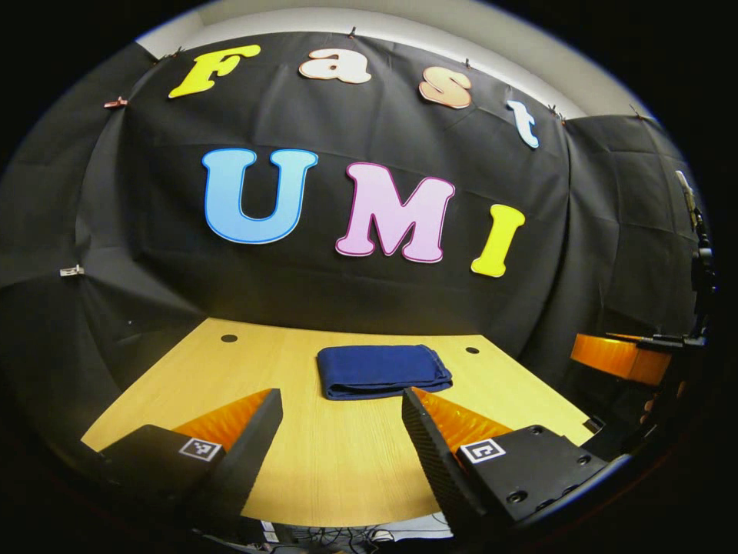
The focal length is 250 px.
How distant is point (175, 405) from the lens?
0.337m

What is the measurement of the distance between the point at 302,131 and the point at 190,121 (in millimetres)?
373

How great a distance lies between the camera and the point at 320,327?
0.821 metres

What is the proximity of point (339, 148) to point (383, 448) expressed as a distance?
84.0 cm

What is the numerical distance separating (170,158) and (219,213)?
28.6 centimetres

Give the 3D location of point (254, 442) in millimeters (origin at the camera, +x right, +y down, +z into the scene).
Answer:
(-52, 90, 82)

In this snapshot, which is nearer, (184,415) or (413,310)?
(184,415)

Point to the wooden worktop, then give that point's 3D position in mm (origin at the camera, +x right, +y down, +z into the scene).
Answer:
(330, 462), at (-59, 390, 331)

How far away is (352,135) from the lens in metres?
0.593

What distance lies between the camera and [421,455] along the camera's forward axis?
0.093m

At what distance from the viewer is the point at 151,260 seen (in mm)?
575

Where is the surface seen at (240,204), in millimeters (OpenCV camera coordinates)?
(-353, -233, 589)

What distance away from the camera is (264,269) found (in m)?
0.697

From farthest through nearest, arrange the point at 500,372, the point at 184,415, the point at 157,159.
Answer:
the point at 500,372 → the point at 157,159 → the point at 184,415

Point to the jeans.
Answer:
[383,370]

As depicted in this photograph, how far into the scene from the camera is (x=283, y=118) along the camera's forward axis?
0.528 meters

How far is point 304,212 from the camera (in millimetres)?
651

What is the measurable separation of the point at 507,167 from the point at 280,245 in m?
0.838

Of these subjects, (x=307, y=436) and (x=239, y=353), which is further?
(x=239, y=353)
